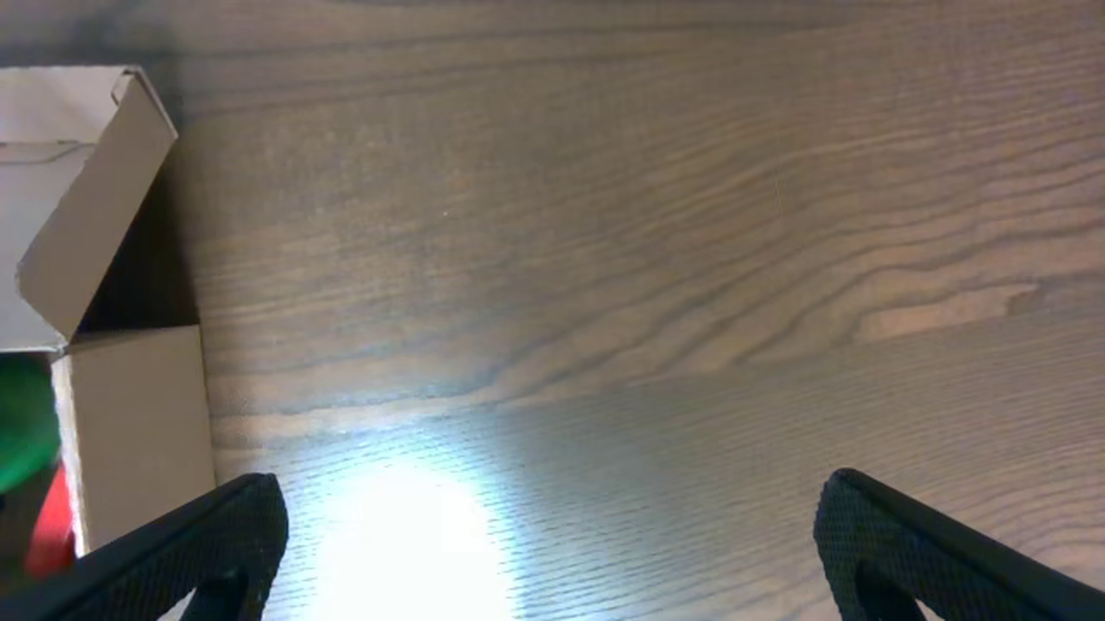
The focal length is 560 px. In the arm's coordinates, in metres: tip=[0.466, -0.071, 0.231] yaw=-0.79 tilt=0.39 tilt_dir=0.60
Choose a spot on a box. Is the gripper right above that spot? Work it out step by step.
Box: pixel (87, 126)
Spot straight below the gripper: (520, 347)
Error right in the image ≈ -0.238 m
Error up in the image ≈ 0.122 m
Image right, in the arm's axes = (cos(yaw), sin(yaw)) = (cos(-0.79), sin(-0.79)) = (0.704, -0.710)
Image up, in the arm's axes = (-sin(yaw), cos(yaw)) = (0.710, 0.704)
Move = error right · image right + error up · image up = -0.238 · (0.704, -0.710) + 0.122 · (0.710, 0.704) = (-0.081, 0.255) m
New position = tip + move = (0.466, -0.071) + (-0.081, 0.255) = (0.385, 0.184) m
Distance to move = √((-0.081)² + 0.255²) = 0.268 m
Lined up (within 0.02 m)? 0.268 ≥ 0.02, so no
